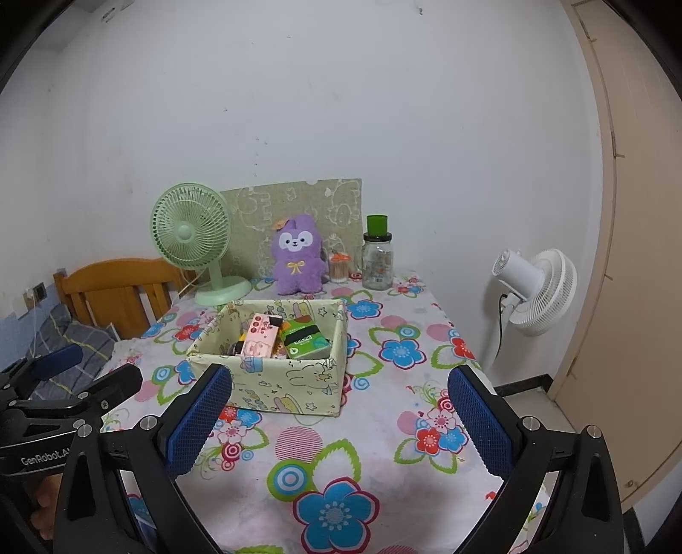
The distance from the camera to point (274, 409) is 31.2cm.
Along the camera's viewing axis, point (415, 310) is 56.3cm out.
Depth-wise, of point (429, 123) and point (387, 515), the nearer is point (387, 515).
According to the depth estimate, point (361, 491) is 21.5cm from the camera.
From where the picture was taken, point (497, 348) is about 76.8cm away.
